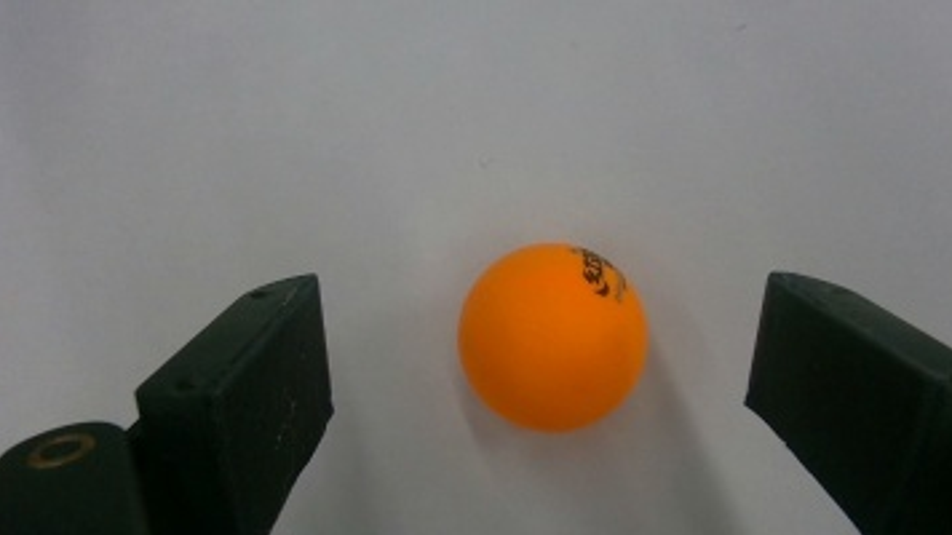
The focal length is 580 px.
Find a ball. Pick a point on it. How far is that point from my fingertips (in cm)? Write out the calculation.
Where the fingertips would meet: at (545, 354), depth ~ 11.2 cm
Ball: at (552, 333), depth ~ 10.9 cm
Ahead = object depth - fingertip depth = 10.9 - 11.2 = -0.3 cm
Right of the fingertips ~ 0.1 cm
Down from the fingertips ~ -0.4 cm
Total distance = sqrt(ahead**2 + right**2 + down**2) = sqrt((-0.3)**2 + 0.1**2 + (-0.4)**2) = 0.5 cm
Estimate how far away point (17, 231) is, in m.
0.159
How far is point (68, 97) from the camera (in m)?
0.167
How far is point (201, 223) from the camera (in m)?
0.157
